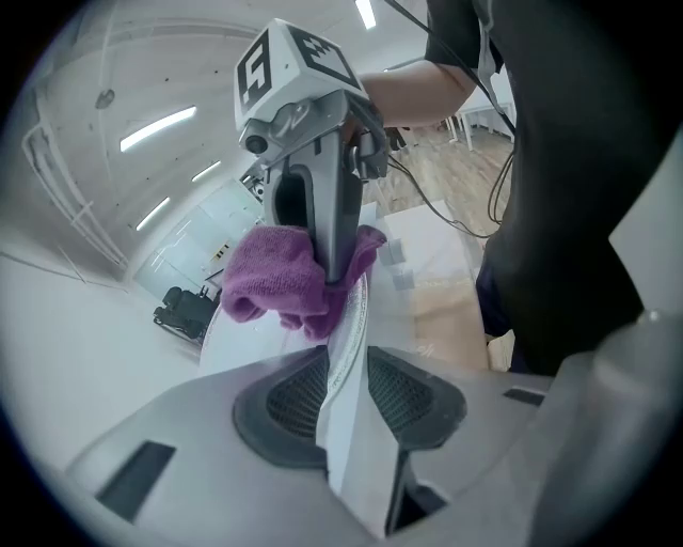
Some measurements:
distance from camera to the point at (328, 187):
11cm
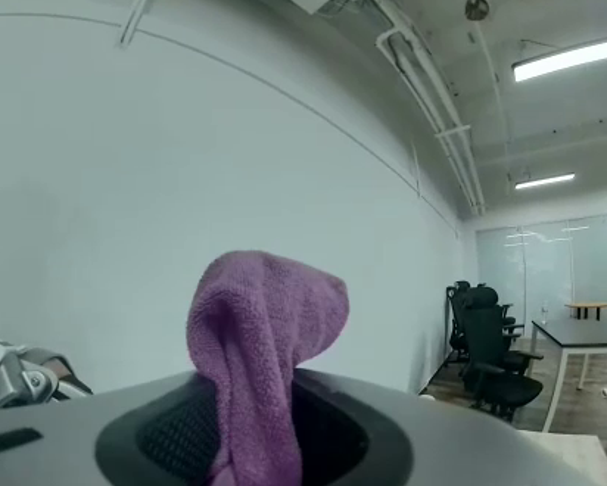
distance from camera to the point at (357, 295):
122cm
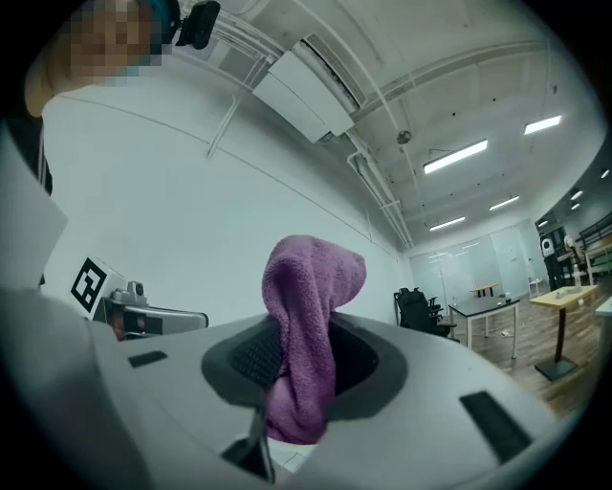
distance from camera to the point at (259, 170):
103cm
